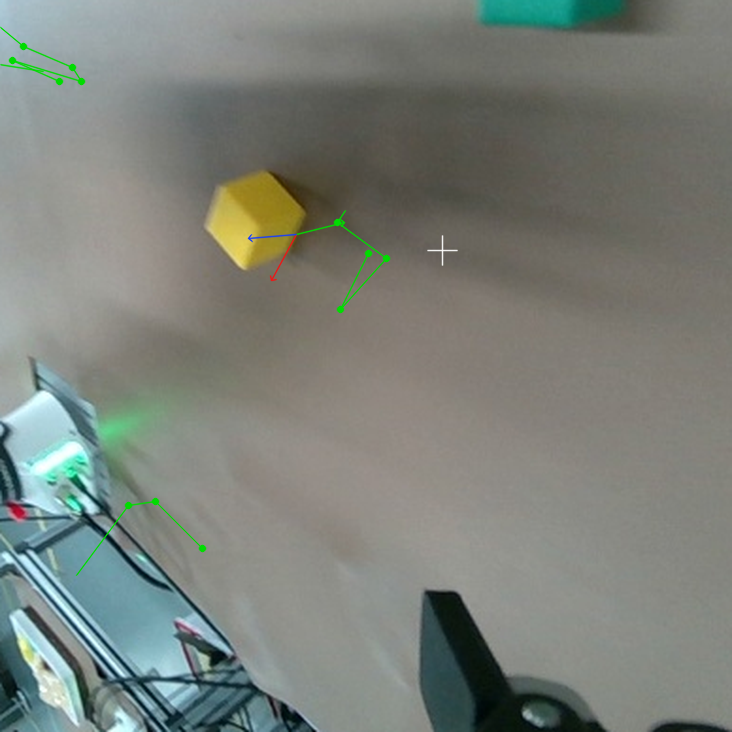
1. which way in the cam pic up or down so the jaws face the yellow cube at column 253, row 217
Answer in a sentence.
I'd say up.
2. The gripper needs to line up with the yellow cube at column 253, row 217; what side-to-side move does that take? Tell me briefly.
0.8 centimetres right.
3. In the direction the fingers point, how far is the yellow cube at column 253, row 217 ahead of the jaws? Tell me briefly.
Looks like 38.4 centimetres.
